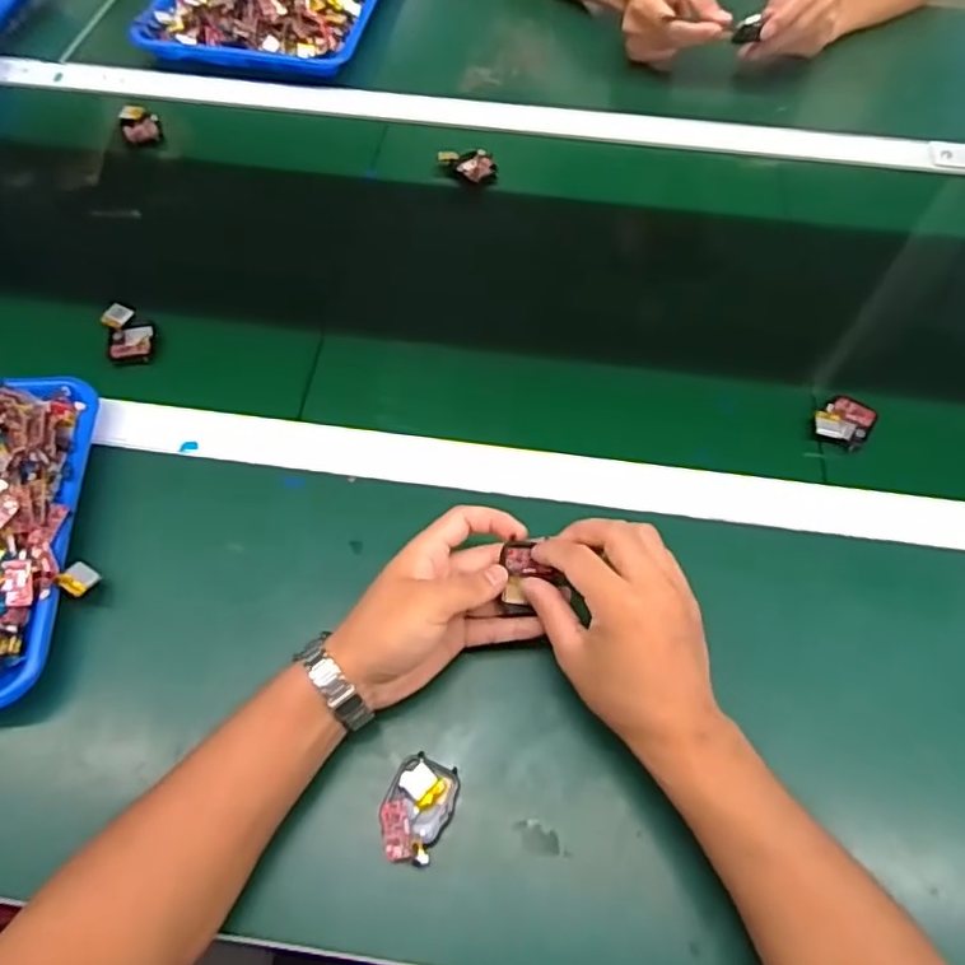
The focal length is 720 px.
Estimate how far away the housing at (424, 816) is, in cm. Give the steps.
Endpoints: (439, 763), (391, 862)
Actual size ≈ 6.5 cm
Apparent size = √((439 − 391)² + (862 − 763)²) = 110 px
Distance = focal length × actual size / apparent size = 720 × 6.5 / 110 = 42.5 cm
